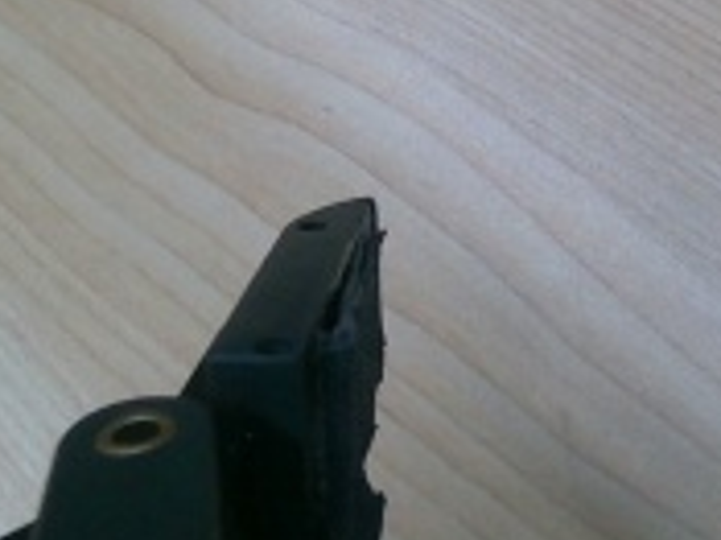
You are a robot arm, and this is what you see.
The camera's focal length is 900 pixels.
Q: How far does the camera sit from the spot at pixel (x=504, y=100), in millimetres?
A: 174 millimetres or so.
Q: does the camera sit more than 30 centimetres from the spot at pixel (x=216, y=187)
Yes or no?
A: no
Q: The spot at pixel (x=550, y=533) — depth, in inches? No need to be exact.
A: Its depth is about 6 inches.
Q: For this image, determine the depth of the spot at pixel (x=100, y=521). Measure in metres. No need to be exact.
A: Looks like 0.06 metres.
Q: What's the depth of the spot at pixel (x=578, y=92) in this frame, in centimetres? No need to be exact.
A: Depth: 17 centimetres.
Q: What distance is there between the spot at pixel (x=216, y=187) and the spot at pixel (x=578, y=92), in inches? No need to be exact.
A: Roughly 3 inches.
